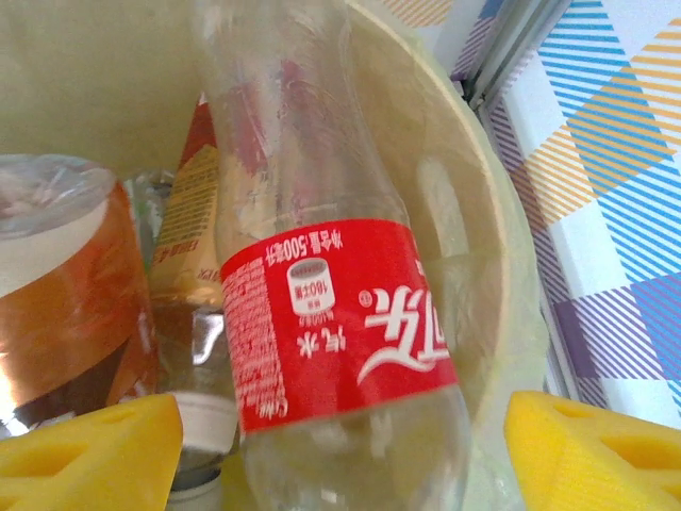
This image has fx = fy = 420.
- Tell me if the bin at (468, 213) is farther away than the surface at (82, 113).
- no
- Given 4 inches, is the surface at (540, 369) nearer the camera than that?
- no
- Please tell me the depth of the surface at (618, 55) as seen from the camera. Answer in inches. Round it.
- around 14 inches
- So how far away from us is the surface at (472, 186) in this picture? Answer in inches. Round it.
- around 6 inches
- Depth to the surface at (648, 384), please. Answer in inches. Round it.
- around 15 inches
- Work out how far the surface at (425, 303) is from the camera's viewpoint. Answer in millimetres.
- around 112 millimetres
